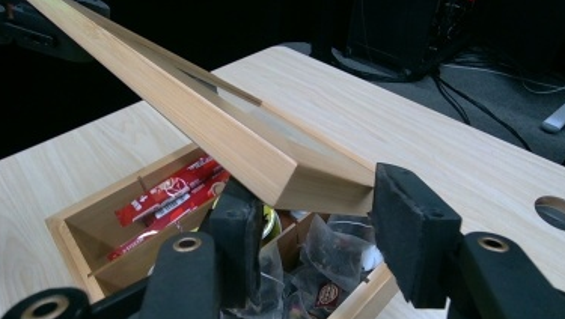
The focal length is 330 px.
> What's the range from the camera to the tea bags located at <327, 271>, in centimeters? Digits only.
23.8
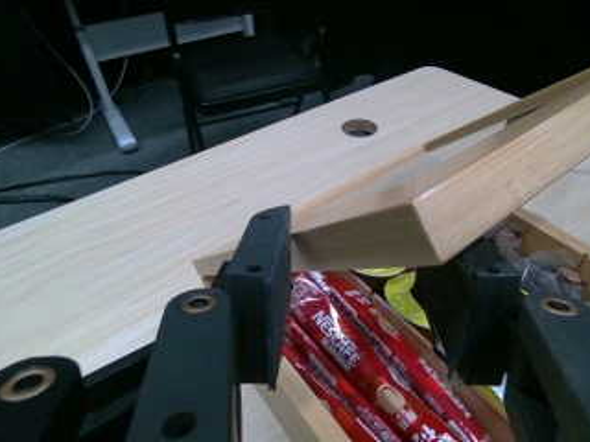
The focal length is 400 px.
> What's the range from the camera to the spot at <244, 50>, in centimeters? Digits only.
133.0
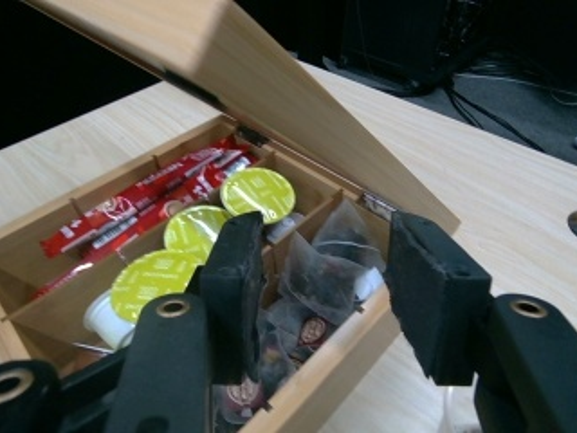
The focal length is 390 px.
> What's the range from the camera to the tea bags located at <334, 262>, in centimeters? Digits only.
24.0
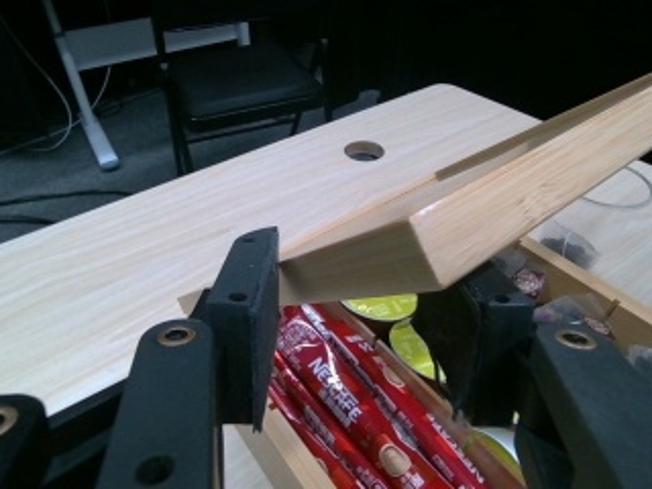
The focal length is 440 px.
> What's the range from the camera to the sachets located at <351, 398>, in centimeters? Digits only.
21.8
